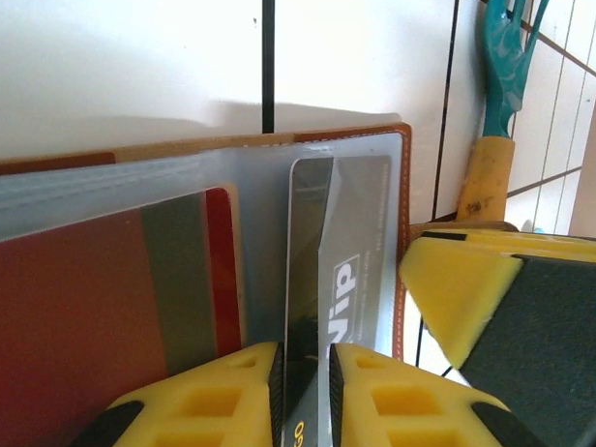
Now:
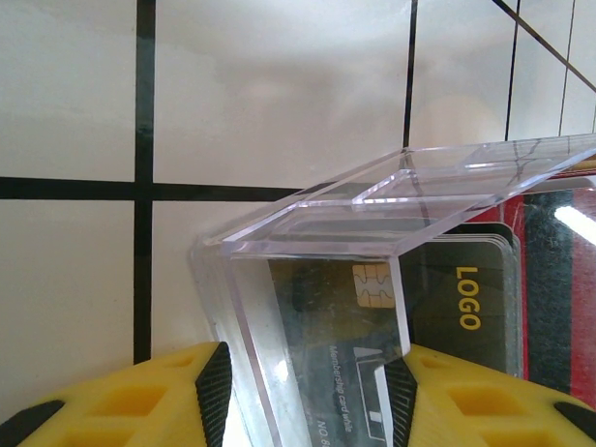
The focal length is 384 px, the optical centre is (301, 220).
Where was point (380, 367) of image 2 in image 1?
moved
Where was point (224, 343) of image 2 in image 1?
on the gripper
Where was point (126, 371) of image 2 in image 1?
on the gripper
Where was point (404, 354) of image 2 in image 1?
on the gripper
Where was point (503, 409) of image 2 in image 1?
on the gripper
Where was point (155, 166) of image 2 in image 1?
out of view
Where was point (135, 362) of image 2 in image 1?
on the gripper
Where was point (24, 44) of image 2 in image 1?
out of view
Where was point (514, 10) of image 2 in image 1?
out of view
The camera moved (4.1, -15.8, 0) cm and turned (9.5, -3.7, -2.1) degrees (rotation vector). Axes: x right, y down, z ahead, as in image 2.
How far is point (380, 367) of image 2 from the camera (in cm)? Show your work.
Same point in image 1: it moved, so can't triangulate
Estimated depth ≈ 8.5 cm
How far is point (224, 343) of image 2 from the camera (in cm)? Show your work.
Same point in image 1: it moves with the camera, so can't triangulate
Estimated depth ≈ 9.4 cm
